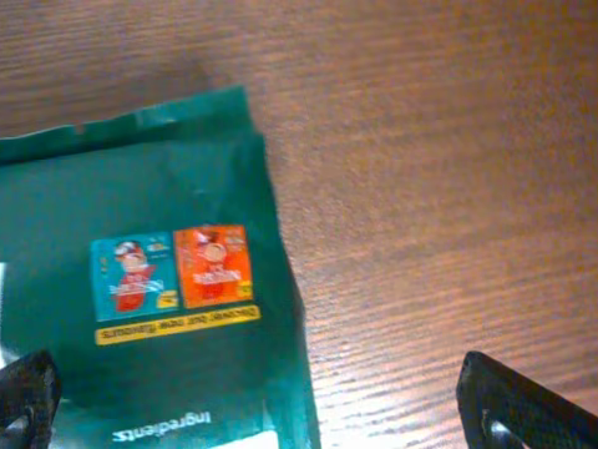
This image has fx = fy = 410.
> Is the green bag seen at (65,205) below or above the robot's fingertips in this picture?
above
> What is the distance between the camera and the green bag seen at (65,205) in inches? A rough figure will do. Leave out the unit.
5
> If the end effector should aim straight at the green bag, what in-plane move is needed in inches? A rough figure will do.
left 2 / up 1
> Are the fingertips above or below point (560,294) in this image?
below
